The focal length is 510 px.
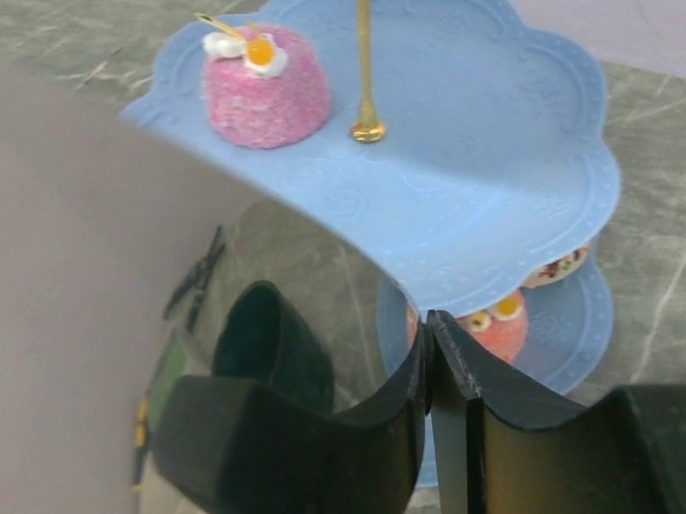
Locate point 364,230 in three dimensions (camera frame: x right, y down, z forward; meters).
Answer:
(0.009, -0.010, 0.193)

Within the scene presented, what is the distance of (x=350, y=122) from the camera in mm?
227

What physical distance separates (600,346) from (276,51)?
209mm

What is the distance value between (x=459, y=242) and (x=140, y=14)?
41.0 centimetres

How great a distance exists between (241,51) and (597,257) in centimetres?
23.1

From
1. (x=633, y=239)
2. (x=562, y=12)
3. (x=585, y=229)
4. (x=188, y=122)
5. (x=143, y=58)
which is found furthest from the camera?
(x=143, y=58)

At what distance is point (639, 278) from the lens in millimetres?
288

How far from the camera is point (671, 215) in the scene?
0.310m

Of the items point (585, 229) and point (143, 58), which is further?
point (143, 58)

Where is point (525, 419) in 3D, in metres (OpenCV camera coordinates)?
(0.024, 0.021, 0.065)

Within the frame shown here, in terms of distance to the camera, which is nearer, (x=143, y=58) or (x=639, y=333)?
(x=639, y=333)

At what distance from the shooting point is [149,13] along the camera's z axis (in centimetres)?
45.9

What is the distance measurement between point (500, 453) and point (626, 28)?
0.416 metres

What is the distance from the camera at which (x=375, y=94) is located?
234mm

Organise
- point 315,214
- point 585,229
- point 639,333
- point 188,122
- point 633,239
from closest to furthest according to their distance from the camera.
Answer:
point 585,229 → point 315,214 → point 188,122 → point 639,333 → point 633,239

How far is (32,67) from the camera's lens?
42.8 cm

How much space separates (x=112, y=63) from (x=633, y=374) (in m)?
0.437

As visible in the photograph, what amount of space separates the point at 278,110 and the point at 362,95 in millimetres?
39

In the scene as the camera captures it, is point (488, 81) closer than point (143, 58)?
Yes

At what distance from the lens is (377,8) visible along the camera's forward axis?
0.823ft

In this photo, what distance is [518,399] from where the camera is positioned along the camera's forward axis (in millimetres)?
74

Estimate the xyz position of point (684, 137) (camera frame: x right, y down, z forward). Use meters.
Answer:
(0.244, -0.085, 0.344)

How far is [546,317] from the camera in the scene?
26.6 cm
